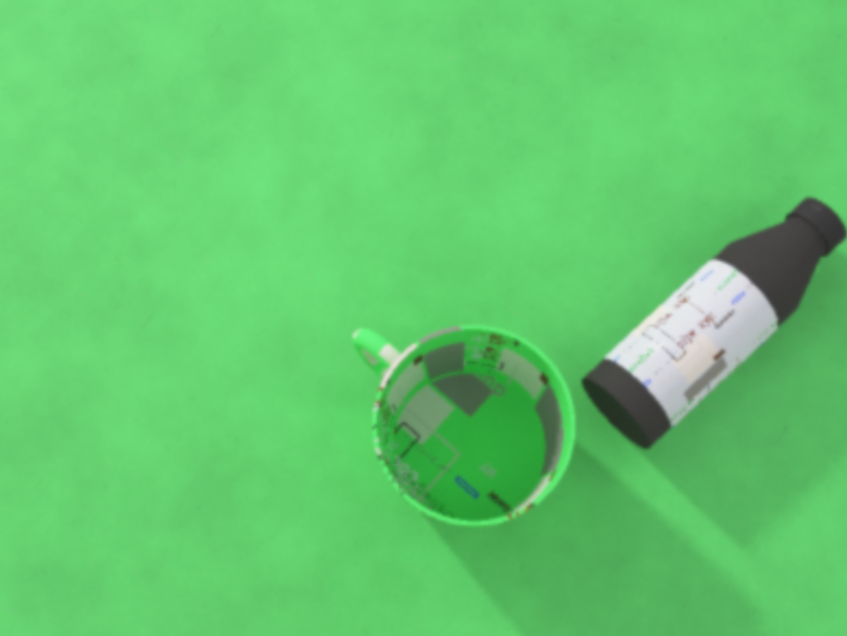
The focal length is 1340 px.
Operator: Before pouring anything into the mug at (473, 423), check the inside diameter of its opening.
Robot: 9.2 centimeters
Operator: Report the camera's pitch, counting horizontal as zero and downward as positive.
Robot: 76 deg
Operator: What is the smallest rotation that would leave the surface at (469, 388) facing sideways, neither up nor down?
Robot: 90 deg
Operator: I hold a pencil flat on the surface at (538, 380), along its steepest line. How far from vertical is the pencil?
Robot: 5 deg
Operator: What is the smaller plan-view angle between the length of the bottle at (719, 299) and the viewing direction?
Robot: 47 deg
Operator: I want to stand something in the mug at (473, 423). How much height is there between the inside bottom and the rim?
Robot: 7.4 centimeters
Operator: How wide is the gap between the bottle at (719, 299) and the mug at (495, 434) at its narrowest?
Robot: 2.2 centimeters
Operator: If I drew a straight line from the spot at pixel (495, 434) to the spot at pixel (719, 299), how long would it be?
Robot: 13.4 centimeters
